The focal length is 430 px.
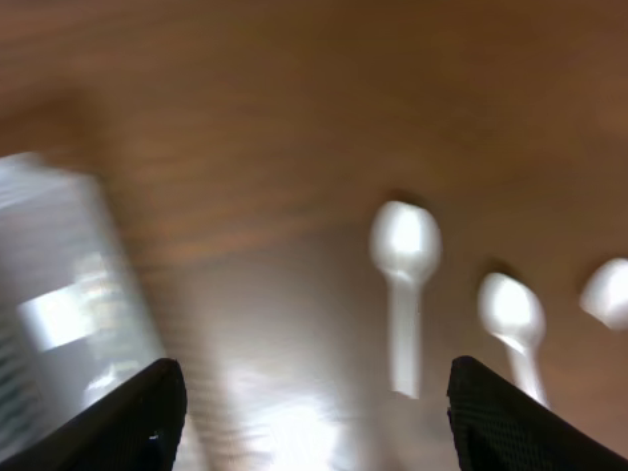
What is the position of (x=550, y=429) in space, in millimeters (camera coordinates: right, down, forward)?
(34, 28, 62)

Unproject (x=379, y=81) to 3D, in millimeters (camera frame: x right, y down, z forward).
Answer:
(53, -123, 346)

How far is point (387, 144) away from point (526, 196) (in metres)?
0.124

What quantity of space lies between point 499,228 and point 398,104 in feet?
0.437

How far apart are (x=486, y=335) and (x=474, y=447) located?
0.316 meters

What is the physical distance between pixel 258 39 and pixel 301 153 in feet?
0.314

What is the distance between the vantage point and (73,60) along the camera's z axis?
13.35 inches

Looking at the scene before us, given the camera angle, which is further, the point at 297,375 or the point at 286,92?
the point at 297,375

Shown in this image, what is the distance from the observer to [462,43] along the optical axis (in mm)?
344

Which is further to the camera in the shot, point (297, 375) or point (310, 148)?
point (297, 375)

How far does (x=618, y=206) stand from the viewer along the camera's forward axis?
0.362 metres

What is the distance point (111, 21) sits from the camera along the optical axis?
336mm

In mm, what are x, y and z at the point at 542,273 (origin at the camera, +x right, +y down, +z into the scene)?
(194, 32, 368)

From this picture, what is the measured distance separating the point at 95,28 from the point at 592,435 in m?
0.548

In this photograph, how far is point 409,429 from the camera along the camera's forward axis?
38.3 cm

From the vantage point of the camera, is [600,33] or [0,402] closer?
[0,402]

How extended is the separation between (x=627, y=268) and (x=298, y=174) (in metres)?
0.290

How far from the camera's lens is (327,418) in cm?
38.0

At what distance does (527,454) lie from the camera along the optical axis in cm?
6.3

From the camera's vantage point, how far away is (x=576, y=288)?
0.370 metres

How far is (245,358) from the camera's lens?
37.2 cm
